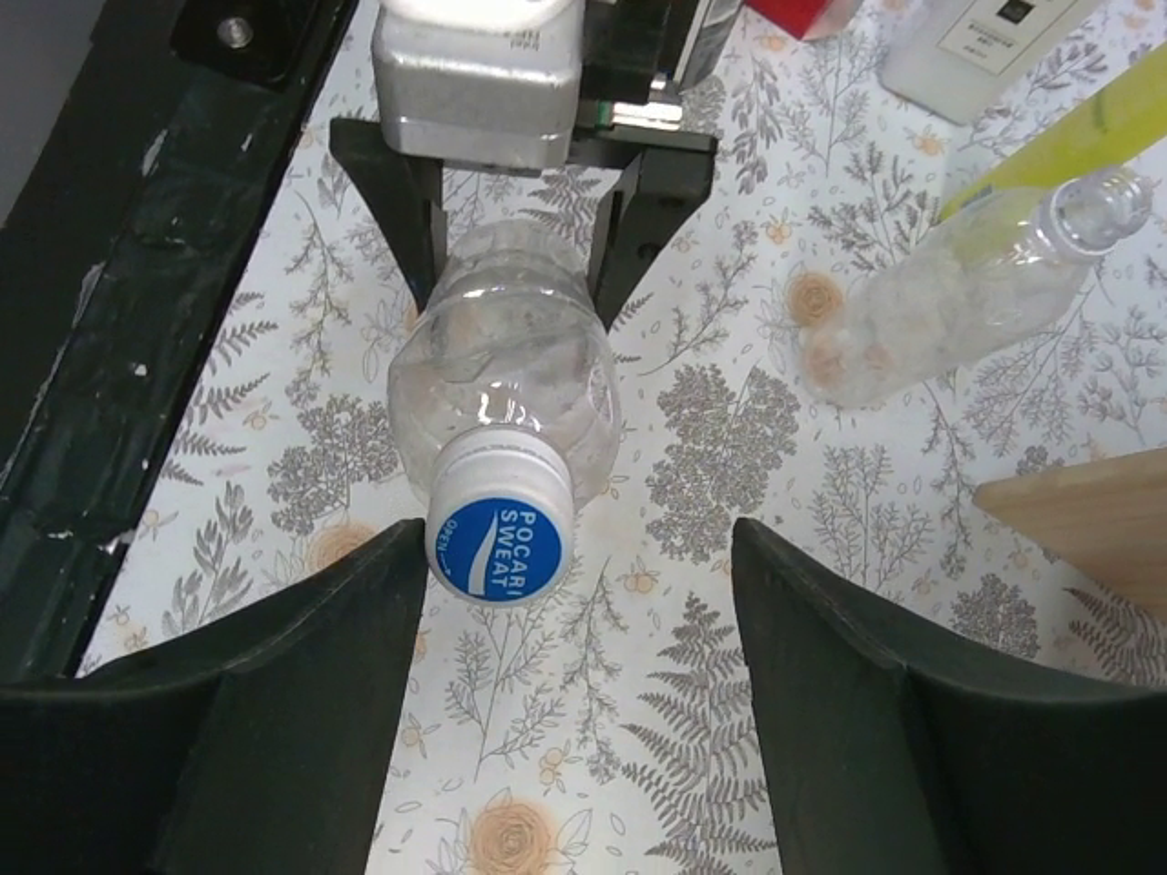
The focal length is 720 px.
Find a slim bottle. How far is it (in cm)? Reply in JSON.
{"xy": [994, 274], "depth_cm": 29.2}
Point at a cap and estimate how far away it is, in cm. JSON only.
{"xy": [500, 527], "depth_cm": 14.0}
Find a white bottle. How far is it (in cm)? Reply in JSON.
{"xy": [504, 409], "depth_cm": 16.3}
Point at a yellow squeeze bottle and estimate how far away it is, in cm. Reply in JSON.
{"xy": [1120, 123], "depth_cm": 36.0}
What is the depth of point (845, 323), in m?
0.390
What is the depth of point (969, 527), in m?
0.450
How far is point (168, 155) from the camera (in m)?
0.412
